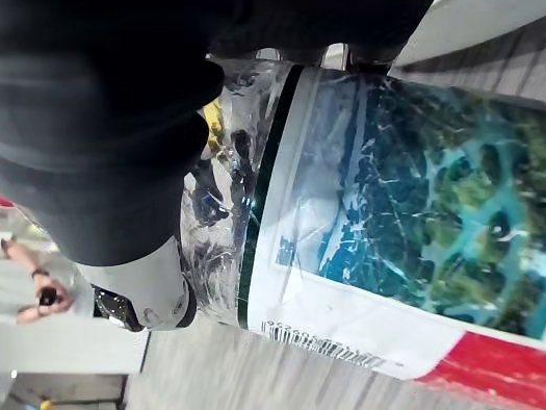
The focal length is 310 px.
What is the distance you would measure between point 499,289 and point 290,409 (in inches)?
45.61

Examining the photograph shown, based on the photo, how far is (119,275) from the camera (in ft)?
0.22

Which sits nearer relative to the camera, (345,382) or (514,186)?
(514,186)

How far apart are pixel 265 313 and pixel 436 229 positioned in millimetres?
51

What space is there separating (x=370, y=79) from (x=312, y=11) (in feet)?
0.10

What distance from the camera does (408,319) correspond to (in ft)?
0.28

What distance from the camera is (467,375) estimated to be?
9.0 cm

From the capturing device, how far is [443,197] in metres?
0.08

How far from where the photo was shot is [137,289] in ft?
0.24

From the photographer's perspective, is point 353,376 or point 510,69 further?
point 353,376

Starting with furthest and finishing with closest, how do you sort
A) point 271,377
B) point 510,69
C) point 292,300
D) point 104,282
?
point 271,377 → point 510,69 → point 292,300 → point 104,282

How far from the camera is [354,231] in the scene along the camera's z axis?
84mm

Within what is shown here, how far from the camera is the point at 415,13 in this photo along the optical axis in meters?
0.08

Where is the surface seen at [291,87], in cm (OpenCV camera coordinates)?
(0.5, -3.3, 8.9)

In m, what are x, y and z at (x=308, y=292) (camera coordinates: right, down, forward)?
(0.010, 0.024, 0.088)

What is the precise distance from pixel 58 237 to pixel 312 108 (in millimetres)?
68

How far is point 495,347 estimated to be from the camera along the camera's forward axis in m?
0.08

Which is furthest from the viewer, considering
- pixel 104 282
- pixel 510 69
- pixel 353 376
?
pixel 353 376

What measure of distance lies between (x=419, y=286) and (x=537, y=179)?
3.7cm

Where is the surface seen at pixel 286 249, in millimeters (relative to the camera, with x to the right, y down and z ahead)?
(4, 12, 86)

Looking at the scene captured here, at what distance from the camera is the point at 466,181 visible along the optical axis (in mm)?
82

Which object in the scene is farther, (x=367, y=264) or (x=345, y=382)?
(x=345, y=382)

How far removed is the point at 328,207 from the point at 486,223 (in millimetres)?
37
